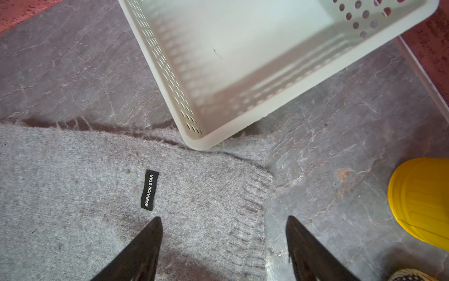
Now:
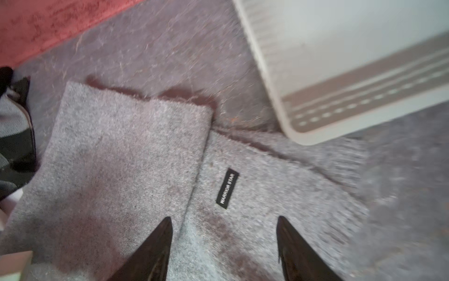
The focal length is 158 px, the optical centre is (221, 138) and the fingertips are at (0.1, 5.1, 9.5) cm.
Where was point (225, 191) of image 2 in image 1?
[147, 194]
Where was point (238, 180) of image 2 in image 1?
[159, 179]
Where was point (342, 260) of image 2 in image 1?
[259, 226]
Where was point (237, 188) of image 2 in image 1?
[159, 187]
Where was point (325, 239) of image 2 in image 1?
[241, 212]
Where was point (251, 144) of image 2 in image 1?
[163, 141]
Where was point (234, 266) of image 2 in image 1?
[162, 265]
